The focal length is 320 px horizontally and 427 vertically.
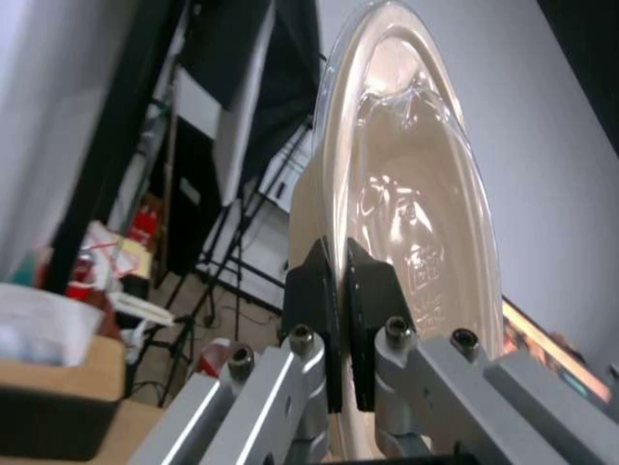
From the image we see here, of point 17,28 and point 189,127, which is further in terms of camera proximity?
point 189,127

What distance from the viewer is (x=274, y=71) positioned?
958mm

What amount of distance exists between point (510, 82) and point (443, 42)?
829 mm

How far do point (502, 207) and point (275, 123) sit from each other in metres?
3.085

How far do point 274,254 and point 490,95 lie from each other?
7.439 feet

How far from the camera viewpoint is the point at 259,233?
2660mm

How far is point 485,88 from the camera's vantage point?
283.9 cm

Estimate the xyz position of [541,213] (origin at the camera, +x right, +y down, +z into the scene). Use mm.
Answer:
(2550, -177, 3375)

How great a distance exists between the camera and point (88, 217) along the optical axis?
510 mm

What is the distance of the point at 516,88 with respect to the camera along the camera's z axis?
291.6 centimetres

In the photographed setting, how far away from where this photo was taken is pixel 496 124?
116.83 inches

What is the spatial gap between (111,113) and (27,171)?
0.411ft

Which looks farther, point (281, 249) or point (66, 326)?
point (281, 249)

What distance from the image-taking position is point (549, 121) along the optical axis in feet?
10.137

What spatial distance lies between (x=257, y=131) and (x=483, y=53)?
263.8 cm

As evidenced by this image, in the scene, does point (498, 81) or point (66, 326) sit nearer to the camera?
point (66, 326)

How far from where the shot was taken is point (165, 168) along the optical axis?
2199mm

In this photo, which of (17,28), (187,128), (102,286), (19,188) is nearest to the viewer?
(17,28)

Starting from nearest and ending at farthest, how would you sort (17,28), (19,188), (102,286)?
(17,28), (19,188), (102,286)

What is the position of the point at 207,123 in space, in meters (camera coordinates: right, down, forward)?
(-0.774, -0.646, 2.407)

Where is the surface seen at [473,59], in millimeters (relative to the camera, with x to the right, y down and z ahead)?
(1459, -1162, 2733)

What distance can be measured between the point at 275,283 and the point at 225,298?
1.553 feet

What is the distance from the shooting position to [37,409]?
35.3 centimetres
